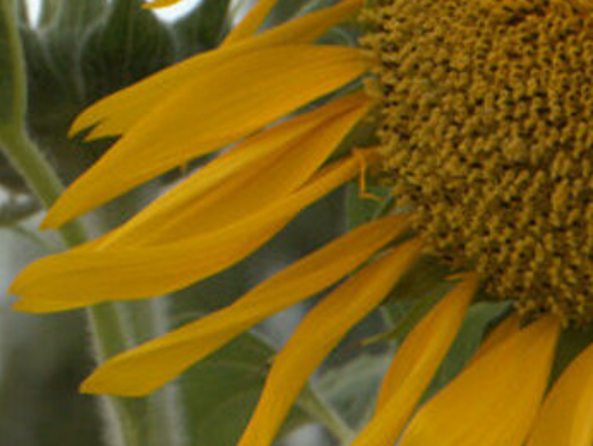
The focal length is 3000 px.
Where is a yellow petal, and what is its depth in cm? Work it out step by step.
Pixel: (170, 253)
Opposite edges: (23, 304), (362, 167)
Span in the image = √((362 - 23)² + (304 - 167)²) = 366 px
Physical span ≈ 8.9 cm
Distance = focal length · physical span / span in the image = 3000 · 8.9 / 366 = 73.0 cm
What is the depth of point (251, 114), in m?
0.77
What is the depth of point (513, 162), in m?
0.73
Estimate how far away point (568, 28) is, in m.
0.74
